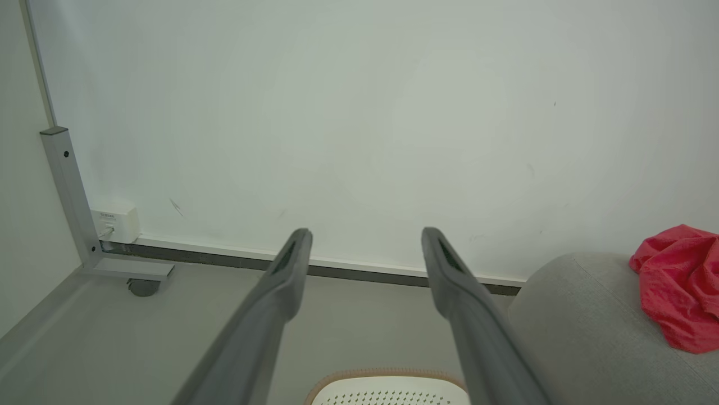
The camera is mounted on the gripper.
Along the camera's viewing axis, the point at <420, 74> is 58 centimetres out.
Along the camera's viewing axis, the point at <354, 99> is 60 centimetres out.
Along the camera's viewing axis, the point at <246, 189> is 68 centimetres out.
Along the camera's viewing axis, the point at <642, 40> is 57 centimetres out.
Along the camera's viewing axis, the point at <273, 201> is 70 centimetres out.
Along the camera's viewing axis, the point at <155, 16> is 50 centimetres out.
